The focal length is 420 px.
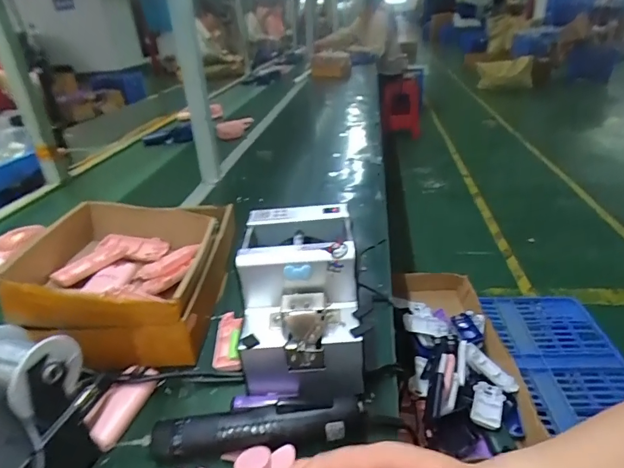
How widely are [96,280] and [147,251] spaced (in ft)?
0.34

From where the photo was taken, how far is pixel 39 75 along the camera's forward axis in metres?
1.19

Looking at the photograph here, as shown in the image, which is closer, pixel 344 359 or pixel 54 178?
pixel 344 359

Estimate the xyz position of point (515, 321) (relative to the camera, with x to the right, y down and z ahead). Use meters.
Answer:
(0.487, 0.210, 0.996)

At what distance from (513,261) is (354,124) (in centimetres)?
97.0

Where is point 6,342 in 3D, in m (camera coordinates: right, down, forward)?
(-0.261, 0.092, 0.354)

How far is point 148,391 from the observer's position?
0.45m

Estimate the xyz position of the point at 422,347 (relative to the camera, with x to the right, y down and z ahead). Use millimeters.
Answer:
(238, 243, 893)

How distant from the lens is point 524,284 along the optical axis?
1841 mm

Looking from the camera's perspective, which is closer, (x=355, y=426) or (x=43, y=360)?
(x=43, y=360)

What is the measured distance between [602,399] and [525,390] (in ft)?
0.50

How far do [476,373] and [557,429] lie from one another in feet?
0.52

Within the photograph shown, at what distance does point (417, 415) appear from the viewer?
77.8cm

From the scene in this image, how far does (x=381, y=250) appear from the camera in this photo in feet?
2.34

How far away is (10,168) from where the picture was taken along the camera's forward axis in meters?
1.01

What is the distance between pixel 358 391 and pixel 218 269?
319 mm

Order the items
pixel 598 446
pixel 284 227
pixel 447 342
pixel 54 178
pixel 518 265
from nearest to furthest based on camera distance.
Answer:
1. pixel 598 446
2. pixel 284 227
3. pixel 447 342
4. pixel 54 178
5. pixel 518 265

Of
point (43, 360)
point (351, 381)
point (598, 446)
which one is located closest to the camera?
point (598, 446)

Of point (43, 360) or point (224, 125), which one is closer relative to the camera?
point (43, 360)

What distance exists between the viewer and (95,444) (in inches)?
15.65

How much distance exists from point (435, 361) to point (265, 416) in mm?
569

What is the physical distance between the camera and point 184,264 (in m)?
0.59

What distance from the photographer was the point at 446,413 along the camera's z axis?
2.404 ft
